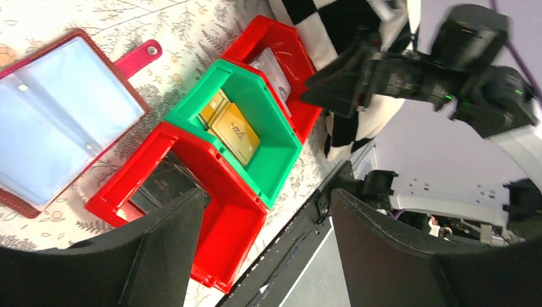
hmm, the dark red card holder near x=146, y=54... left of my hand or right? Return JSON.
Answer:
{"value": "left"}
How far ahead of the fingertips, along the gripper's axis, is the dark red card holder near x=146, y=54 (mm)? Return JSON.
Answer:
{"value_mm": 213}
